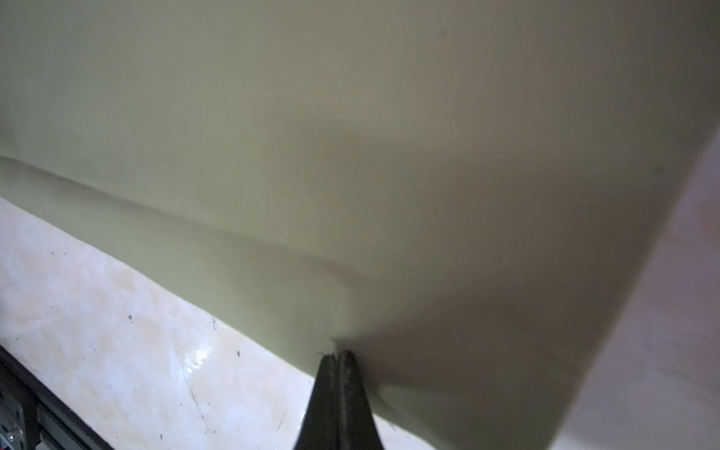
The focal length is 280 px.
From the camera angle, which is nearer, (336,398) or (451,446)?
(336,398)

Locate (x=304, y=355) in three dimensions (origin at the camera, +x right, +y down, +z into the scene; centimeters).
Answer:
(-2.5, 5.3, 12.4)

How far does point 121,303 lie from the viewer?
170mm

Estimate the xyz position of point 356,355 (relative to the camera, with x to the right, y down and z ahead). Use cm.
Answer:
(-0.2, 4.8, 11.4)

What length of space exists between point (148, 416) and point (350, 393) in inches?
7.62

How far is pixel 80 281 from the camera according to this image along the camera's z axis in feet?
0.601

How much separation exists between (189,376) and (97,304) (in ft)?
0.297

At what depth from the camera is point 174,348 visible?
0.522ft

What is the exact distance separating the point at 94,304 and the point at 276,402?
152 mm

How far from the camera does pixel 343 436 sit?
65mm

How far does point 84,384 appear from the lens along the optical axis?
209mm

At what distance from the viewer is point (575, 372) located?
0.091 m

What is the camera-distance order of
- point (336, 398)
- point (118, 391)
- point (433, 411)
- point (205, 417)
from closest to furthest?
point (336, 398) < point (433, 411) < point (205, 417) < point (118, 391)

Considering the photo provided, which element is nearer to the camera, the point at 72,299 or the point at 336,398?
the point at 336,398

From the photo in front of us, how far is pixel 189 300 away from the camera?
14.6 centimetres

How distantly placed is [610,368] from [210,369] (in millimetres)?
169

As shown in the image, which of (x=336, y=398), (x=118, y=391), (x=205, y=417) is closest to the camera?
(x=336, y=398)

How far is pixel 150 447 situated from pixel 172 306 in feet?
0.377

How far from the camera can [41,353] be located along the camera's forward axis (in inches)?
9.01

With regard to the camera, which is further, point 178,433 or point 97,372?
point 97,372

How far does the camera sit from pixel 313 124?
0.303ft

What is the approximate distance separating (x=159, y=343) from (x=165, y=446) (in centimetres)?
7.2

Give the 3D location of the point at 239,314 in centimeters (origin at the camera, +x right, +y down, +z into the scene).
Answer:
(-6.0, 4.1, 13.5)
